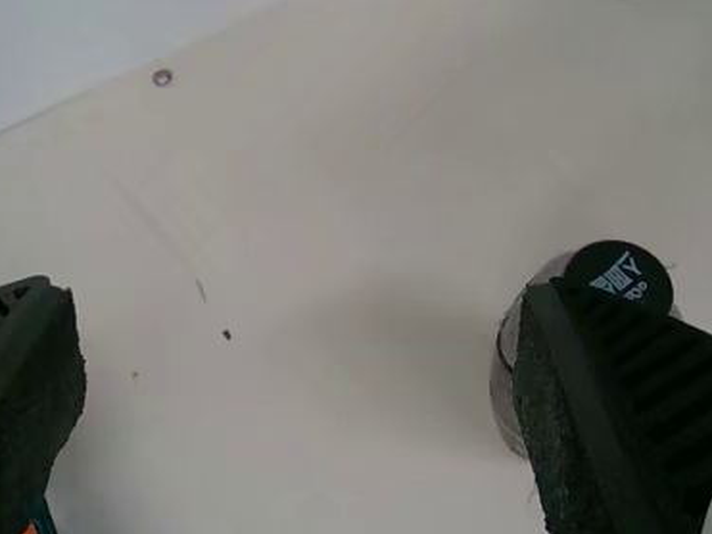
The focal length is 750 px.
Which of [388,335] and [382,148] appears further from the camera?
[382,148]

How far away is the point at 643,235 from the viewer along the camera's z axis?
1.494 ft

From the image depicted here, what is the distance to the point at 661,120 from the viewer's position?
0.489 meters

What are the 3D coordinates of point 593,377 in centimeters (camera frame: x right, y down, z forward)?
(3.0, 1.4, 9.6)

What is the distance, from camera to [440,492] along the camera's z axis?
403mm

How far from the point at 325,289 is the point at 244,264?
0.179 feet

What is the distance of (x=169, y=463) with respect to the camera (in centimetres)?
42.1

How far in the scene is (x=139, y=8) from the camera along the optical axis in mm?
502

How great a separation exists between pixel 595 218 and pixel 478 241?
0.074 m

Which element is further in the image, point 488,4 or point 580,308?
point 488,4

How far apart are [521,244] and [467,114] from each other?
0.337 feet

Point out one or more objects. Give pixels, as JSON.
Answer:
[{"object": "coffee bottle", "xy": [507, 367]}]

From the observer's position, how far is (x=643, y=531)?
0.074 m

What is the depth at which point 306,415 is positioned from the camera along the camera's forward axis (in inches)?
16.78

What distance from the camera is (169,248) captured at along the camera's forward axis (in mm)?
477

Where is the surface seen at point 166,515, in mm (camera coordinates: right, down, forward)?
(-103, 134, 409)

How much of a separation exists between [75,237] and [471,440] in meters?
0.281
